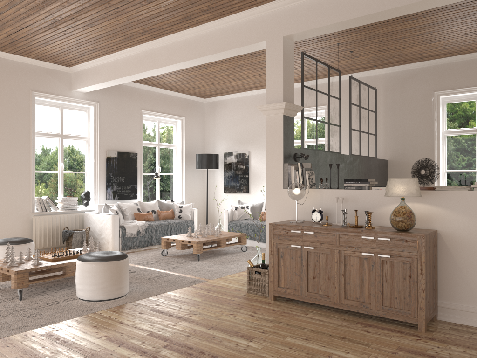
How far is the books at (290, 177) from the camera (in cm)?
450.3
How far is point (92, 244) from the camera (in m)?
4.955
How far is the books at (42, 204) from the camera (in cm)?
670.9
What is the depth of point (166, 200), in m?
8.804
